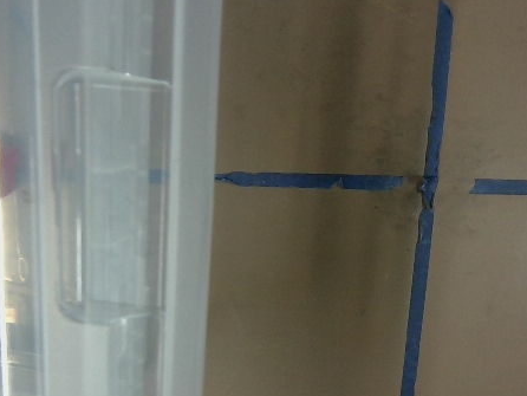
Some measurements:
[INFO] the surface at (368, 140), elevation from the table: 0.0 centimeters
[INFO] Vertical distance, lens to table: 36.2 centimeters
